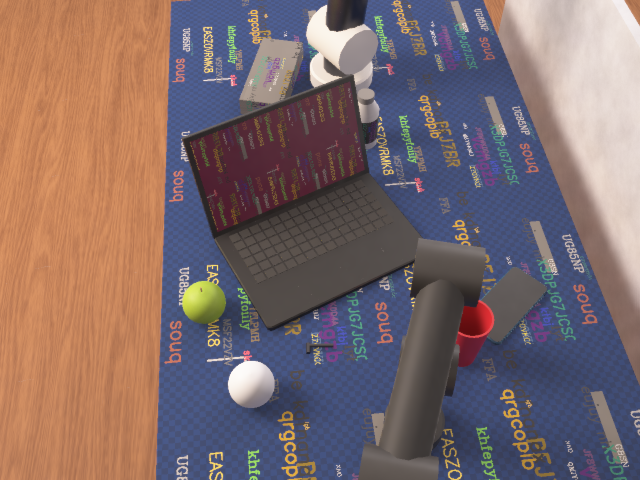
(1) Find the distance between the phone at pixel x=512, y=302 and the camera.
(A) 2.07 m
(B) 1.18 m
Solution: (B) 1.18 m
(2) Let me know the depth of the ball at pixel x=251, y=384.
(A) 2.09 m
(B) 1.03 m
Solution: (B) 1.03 m
(3) camera to the laptop at pixel x=298, y=202 distance pls
(A) 1.31 m
(B) 0.45 m
(C) 0.77 m
Solution: (A) 1.31 m
(4) Give the depth of the box at pixel x=271, y=74 relative to the camera.
(A) 0.43 m
(B) 0.79 m
(C) 1.48 m
Solution: (C) 1.48 m
(5) Say how far the laptop at pixel x=298, y=202 is from the box at pixel x=271, y=74.
(A) 0.67 m
(B) 0.32 m
(C) 1.40 m
Solution: (B) 0.32 m
